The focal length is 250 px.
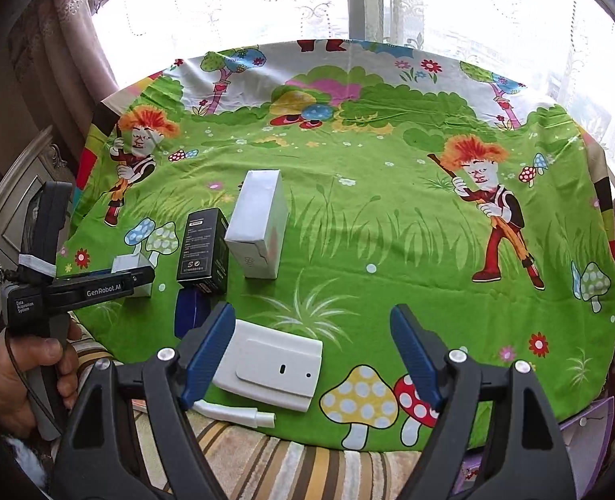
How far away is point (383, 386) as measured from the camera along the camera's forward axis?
0.177 meters

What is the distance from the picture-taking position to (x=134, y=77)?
349mm

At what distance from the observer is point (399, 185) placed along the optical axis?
296 mm

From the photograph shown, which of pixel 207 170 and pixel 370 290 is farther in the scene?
pixel 207 170

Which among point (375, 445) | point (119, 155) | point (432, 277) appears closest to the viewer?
point (375, 445)

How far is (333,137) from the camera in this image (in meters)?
0.370

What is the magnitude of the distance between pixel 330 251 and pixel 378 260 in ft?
0.165

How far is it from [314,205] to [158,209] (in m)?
0.225

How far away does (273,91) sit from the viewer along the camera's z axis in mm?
408

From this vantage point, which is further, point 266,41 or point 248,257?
point 266,41

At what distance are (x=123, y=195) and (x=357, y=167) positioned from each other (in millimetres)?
374

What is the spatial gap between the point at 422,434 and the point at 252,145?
44.5cm

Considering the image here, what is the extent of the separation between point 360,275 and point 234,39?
1.989 ft

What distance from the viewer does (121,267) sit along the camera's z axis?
0.723 feet

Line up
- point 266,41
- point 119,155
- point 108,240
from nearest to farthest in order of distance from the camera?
point 108,240
point 119,155
point 266,41

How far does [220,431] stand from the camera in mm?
148

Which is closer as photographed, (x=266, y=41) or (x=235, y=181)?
(x=235, y=181)

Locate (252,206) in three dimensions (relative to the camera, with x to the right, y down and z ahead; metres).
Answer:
(-0.047, -0.038, 0.208)

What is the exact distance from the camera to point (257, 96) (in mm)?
419

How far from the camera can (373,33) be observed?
353 millimetres

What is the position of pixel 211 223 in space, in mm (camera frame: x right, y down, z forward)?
(-97, -26, 238)

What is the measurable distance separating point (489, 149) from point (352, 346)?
371 mm

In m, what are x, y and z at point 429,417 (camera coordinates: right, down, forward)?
(0.101, 0.144, 0.154)
